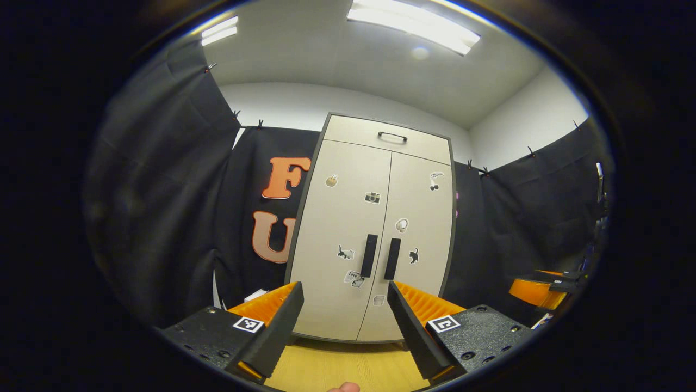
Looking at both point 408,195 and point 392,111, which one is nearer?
point 408,195

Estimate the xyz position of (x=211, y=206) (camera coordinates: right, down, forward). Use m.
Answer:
(-0.784, 0.050, 0.784)

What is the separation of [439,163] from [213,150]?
119.9 cm

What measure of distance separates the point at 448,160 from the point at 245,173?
3.711 feet

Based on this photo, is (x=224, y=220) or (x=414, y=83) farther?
(x=414, y=83)

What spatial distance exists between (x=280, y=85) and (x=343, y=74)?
941 mm

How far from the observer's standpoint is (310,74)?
71.14 inches

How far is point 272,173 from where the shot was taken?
1008 mm

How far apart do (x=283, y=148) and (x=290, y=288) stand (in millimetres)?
1128

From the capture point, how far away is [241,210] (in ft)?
3.051

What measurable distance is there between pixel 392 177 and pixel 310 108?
6.125 feet

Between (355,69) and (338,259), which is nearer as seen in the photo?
(338,259)

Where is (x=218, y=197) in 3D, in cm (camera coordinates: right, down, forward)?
(-77.7, -0.4, 85.1)

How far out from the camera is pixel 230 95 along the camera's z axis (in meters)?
1.776

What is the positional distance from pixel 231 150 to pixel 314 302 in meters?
1.151

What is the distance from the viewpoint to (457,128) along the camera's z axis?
6.998ft

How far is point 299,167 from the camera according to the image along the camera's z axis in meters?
1.034

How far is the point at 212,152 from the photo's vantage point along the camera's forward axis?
2.570 feet

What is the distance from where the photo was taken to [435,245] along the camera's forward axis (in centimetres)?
51.2

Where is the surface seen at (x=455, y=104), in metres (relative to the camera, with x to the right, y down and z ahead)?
(1.564, -1.531, 1.773)

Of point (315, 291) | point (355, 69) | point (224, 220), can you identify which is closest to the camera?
point (315, 291)

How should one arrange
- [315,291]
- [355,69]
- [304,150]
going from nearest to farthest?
[315,291] < [304,150] < [355,69]

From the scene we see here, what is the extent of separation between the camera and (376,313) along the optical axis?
0.450m
